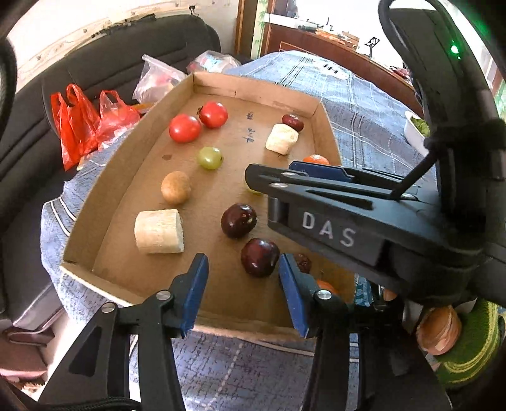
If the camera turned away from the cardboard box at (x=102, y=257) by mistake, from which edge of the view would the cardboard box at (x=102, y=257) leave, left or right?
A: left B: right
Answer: A
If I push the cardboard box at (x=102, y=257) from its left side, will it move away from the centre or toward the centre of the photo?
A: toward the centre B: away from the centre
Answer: A
